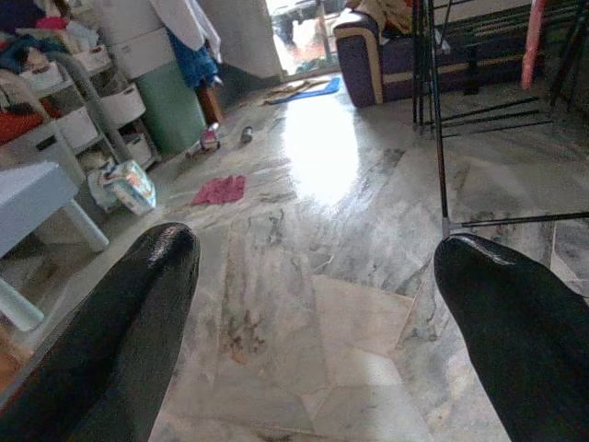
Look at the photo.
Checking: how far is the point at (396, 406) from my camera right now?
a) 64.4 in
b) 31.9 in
b) 31.9 in

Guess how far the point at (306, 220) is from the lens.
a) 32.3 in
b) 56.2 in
b) 56.2 in

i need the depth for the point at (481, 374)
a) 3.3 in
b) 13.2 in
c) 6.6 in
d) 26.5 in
a) 3.3 in

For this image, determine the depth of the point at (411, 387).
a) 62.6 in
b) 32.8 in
b) 32.8 in

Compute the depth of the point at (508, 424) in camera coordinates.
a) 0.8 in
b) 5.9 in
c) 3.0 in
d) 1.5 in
c) 3.0 in

